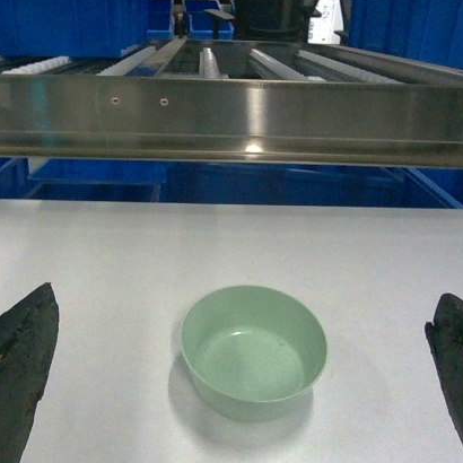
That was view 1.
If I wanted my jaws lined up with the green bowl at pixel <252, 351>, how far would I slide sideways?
3.0 centimeters to the right
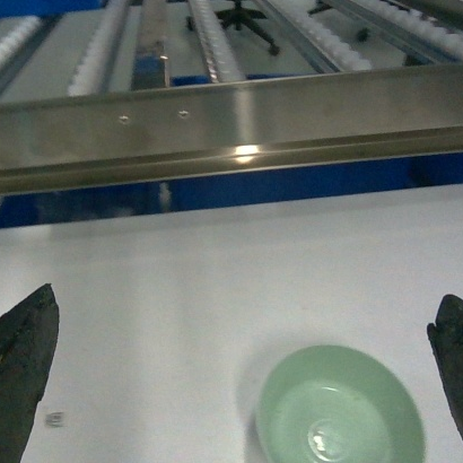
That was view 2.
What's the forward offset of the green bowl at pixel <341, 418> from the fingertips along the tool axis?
roughly 15.4 centimeters
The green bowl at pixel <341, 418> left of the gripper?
no
